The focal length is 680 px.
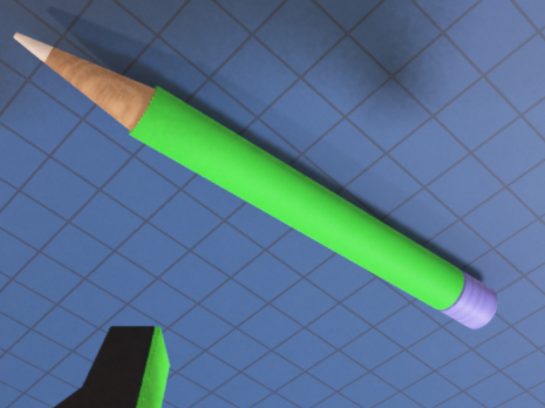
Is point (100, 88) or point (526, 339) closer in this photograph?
point (100, 88)

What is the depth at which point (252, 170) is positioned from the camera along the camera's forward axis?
0.17 meters

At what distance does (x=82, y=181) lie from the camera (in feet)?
0.61

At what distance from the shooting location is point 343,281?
0.673 ft

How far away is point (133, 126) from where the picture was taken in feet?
0.53

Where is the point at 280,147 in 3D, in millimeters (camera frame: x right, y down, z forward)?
(2, -15, 177)

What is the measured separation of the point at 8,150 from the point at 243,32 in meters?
0.07

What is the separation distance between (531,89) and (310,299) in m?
0.09

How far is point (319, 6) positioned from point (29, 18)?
0.216 ft

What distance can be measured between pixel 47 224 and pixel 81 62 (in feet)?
0.19

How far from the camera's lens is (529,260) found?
7.76 inches

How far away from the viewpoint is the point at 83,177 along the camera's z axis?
185mm

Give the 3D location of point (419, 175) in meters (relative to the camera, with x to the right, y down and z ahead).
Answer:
(0.039, -0.008, 0.180)

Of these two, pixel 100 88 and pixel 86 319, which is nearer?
pixel 100 88

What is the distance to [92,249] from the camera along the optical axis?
0.659ft

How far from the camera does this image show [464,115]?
0.554 ft

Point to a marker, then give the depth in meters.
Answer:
(273, 187), 0.169 meters
